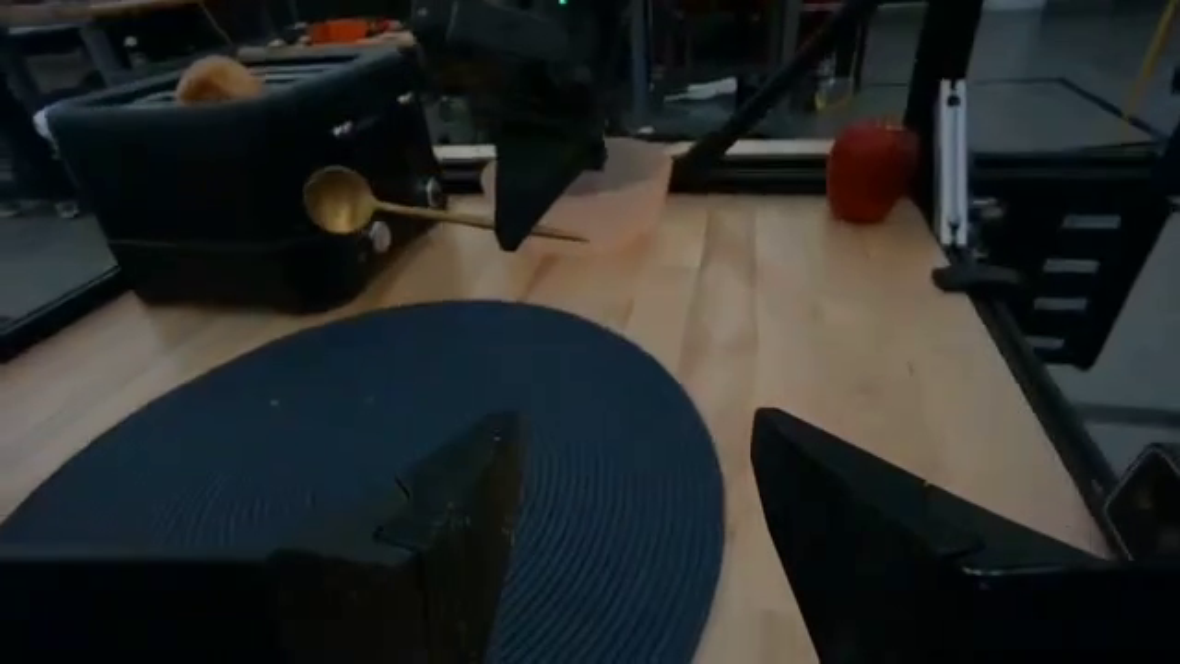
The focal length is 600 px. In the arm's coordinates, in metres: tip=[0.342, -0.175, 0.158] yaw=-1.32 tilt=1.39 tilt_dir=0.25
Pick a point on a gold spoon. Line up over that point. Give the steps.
Gold spoon: pixel (342, 203)
Spot straight below the gripper: below the picture
Gap right in the picture ≈ -0.211 m
Gap up in the picture ≈ 0.373 m
Picture right, in the arm's axes = (cos(yaw), sin(yaw)) = (cos(-1.32), sin(-1.32)) = (0.248, -0.969)
Picture up, in the arm's axes = (-sin(yaw), cos(yaw)) = (0.969, 0.248)
Move = gap right · picture right + gap up · picture up = -0.211 · (0.248, -0.969) + 0.373 · (0.969, 0.248) = (0.309, 0.297) m
New position = tip + move = (0.342, -0.175) + (0.309, 0.297) = (0.651, 0.122) m
Length of the move = √(0.309² + 0.297²) = 0.429 m
Lined up to begin with (within 0.02 m)? 0.429 ≥ 0.02, so no
